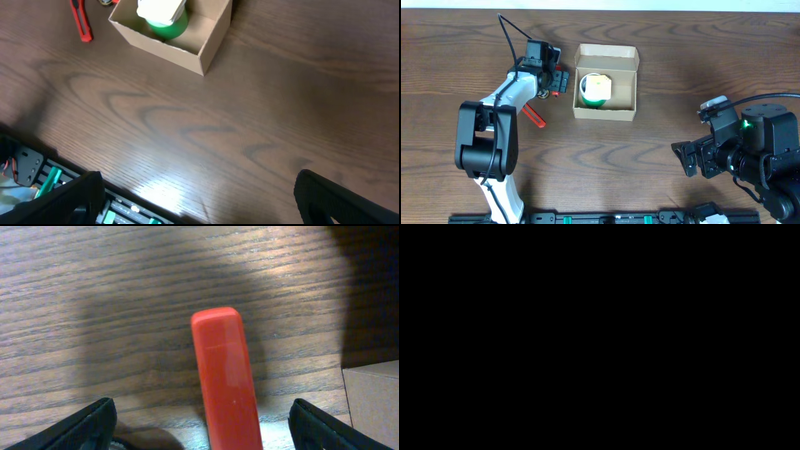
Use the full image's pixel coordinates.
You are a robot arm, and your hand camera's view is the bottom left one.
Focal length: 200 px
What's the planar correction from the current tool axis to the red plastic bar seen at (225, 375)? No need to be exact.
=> 0 inches to the right and 1 inch up should do it.
